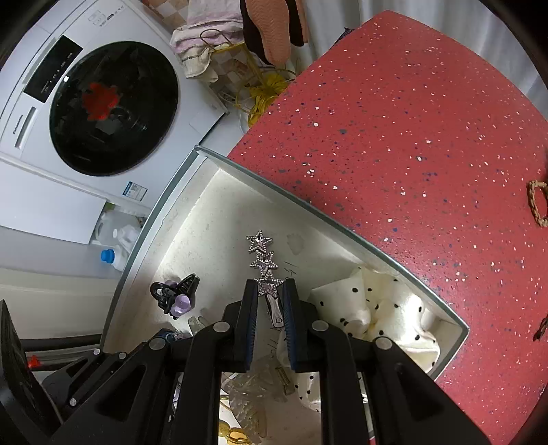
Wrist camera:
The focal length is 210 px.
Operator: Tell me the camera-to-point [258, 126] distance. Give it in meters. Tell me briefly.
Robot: I'd estimate 0.16 metres.
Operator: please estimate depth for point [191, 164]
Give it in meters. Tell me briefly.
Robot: I'd say 0.14 metres.
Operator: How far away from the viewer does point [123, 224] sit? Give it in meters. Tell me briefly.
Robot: 0.79 metres or so.
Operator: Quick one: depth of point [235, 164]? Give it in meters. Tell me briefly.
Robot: 0.12 metres, roughly.
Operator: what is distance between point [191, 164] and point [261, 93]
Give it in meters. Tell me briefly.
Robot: ~0.87 metres
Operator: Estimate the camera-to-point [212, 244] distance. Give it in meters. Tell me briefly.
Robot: Estimated at 0.16 metres.
